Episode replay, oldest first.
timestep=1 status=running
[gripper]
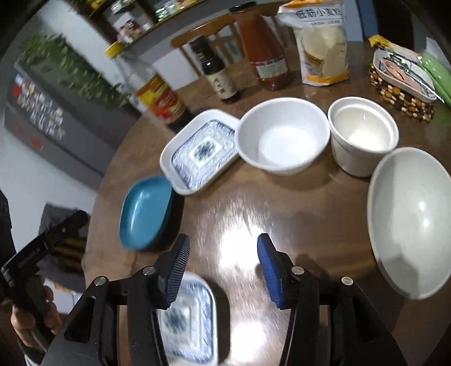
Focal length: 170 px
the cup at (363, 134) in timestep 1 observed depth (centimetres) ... 15.3
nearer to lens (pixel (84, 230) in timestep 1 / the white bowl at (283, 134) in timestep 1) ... white bowl at (283, 134) in timestep 1
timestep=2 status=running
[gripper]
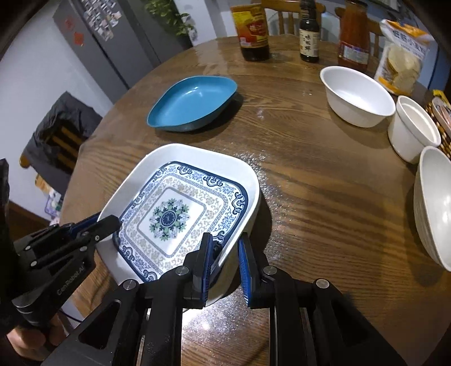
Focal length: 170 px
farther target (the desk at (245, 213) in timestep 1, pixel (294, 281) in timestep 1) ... desk at (245, 213) in timestep 1
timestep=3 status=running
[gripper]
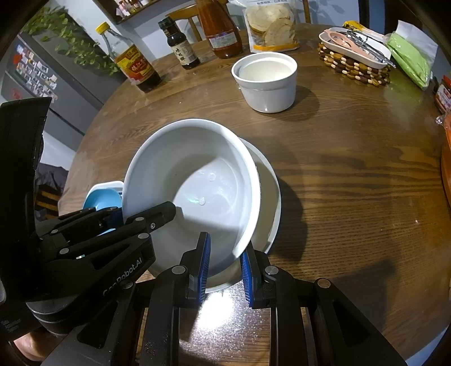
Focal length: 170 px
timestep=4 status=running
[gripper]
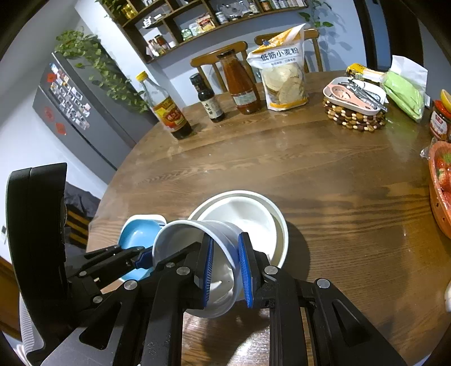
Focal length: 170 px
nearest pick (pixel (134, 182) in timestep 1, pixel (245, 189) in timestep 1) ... pixel (245, 189) in timestep 1
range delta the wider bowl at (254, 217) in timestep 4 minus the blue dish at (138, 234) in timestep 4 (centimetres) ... -11.5
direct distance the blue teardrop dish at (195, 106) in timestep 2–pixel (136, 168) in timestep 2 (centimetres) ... 14.3
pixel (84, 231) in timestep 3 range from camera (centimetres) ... 10.3
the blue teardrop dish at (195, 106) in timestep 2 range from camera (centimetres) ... 25.2
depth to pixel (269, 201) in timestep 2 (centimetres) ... 16.5
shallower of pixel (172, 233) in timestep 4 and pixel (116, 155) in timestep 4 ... pixel (172, 233) in timestep 4
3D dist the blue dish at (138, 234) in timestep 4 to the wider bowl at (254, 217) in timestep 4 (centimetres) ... 25.3
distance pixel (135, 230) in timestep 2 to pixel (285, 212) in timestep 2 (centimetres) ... 14.9
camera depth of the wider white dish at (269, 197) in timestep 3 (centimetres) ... 12.5
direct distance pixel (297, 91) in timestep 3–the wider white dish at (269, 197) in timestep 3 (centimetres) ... 19.8
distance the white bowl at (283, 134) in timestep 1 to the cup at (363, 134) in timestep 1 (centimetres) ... 11.5
